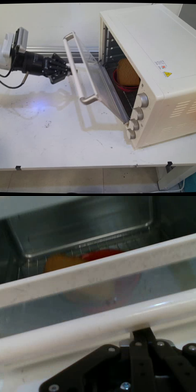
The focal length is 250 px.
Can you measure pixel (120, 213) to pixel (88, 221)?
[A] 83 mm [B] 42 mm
A
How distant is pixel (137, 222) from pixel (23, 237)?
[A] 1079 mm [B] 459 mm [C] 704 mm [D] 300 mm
D
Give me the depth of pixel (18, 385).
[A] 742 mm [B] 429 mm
B
